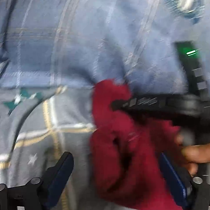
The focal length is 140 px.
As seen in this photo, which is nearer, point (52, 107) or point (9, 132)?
point (9, 132)

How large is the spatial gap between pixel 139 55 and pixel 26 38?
0.22m

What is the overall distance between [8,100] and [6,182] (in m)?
0.14

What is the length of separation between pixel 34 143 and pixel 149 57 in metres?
0.25

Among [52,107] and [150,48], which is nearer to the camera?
[52,107]

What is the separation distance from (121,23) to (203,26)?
21.2 cm

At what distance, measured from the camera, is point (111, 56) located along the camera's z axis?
0.25 meters

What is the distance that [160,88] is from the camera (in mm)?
305

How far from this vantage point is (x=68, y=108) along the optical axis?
8.23 inches

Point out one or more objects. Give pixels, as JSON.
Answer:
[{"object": "small dark red garment", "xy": [125, 155]}]

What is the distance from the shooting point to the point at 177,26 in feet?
0.75

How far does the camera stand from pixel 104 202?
0.418ft

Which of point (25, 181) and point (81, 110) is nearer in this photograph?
point (25, 181)

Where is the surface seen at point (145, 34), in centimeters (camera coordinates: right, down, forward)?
(7.8, -14.3, 23.8)

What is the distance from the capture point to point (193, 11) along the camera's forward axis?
210mm

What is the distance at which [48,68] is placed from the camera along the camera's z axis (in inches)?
9.17

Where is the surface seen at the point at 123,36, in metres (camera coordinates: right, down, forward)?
(0.033, -0.134, 0.240)

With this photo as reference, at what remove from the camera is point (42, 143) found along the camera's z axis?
155 mm
